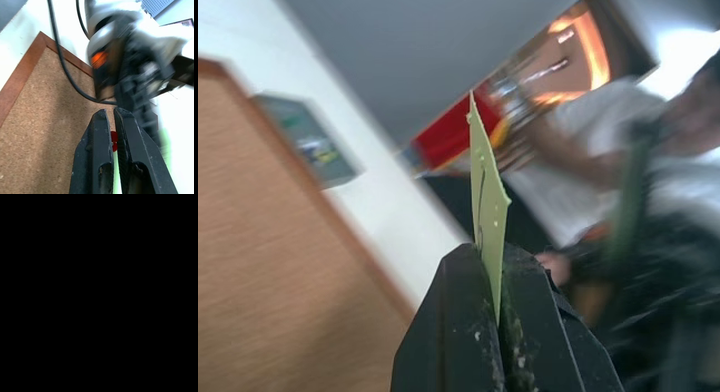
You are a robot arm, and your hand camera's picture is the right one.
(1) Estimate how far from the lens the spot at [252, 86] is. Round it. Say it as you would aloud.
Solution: Fifteen inches
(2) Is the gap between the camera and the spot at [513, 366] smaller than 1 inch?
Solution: Nope
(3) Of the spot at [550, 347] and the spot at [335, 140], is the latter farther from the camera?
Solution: Yep
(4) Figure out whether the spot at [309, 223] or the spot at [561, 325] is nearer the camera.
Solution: The spot at [561, 325]
